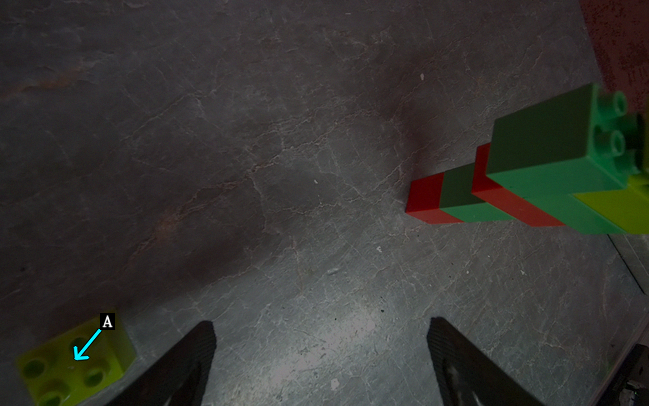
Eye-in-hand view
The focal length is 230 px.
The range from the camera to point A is 4.3 inches.
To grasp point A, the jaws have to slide left.
